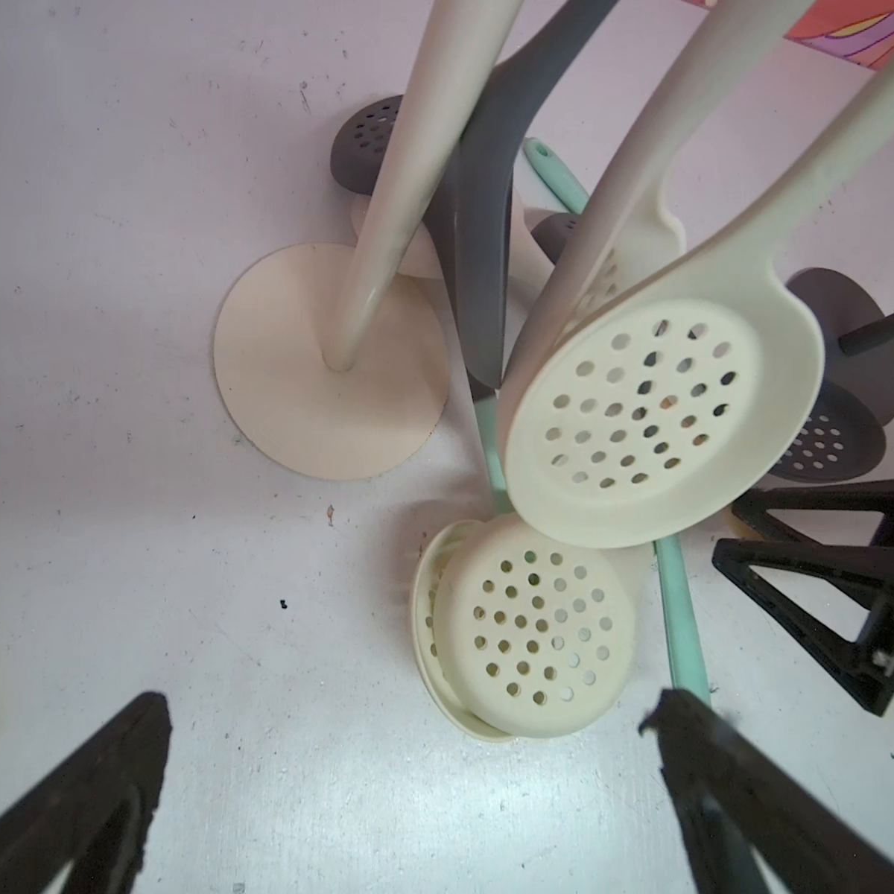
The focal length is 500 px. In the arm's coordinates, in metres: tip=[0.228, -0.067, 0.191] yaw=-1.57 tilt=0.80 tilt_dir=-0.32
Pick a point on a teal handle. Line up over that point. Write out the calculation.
Teal handle: pixel (548, 165)
Where the gripper would land: (302, 641)
Offset right in the picture ~ 0.163 m
Offset up in the picture ~ 0.314 m
Picture right, in the arm's axes = (cos(yaw), sin(yaw)) = (cos(-1.57), sin(-1.57)) = (0.001, -1.000)
Picture up, in the arm's axes = (-sin(yaw), cos(yaw)) = (1.000, 0.001)
Move = offset right * picture right + offset up * picture up = 0.163 * (0.001, -1.000) + 0.314 * (1.000, 0.001) = (0.314, -0.163) m
Goal = tip + move = (0.228, -0.067) + (0.314, -0.163) = (0.542, -0.230) m
Length of the move = sqrt(0.314**2 + (-0.163)**2) = 0.354 m
Already lined up (within 0.02 m)? 0.354 >= 0.02, so no
